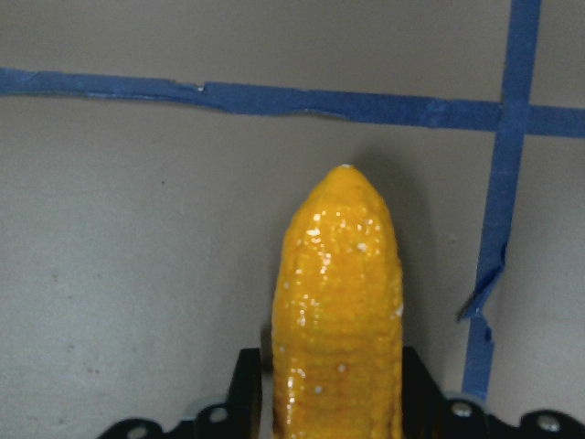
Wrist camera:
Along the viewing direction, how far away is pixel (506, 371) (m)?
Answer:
0.156
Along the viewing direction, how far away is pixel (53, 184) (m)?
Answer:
0.147
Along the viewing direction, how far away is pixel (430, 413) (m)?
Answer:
0.115
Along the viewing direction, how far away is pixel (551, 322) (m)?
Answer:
0.154
